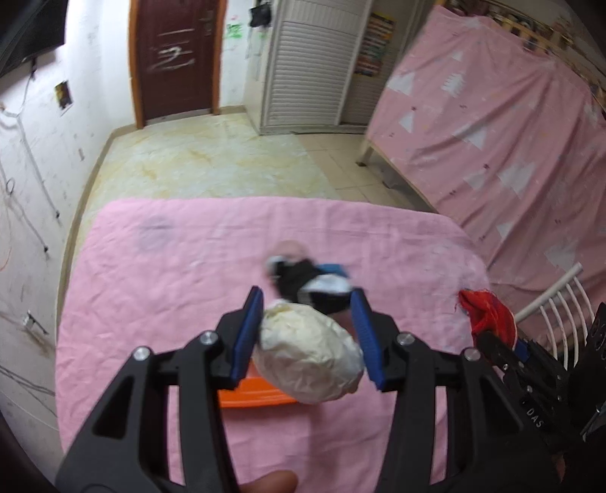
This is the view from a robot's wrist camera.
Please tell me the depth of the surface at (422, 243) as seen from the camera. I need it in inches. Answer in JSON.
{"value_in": 12.0}
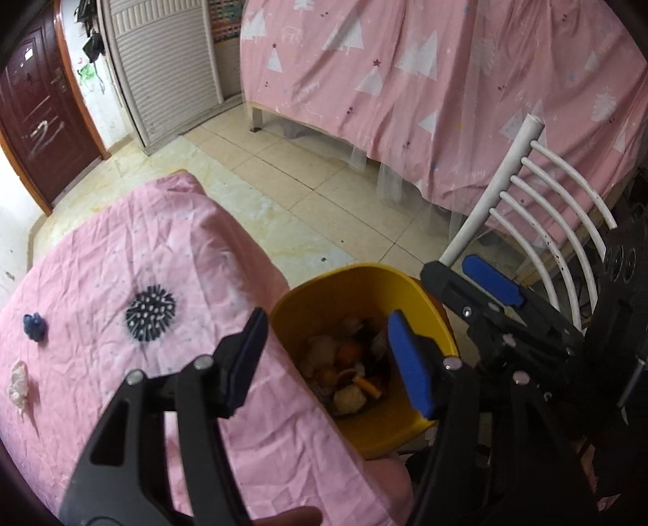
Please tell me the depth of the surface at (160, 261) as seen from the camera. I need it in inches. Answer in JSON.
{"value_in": 7.1}
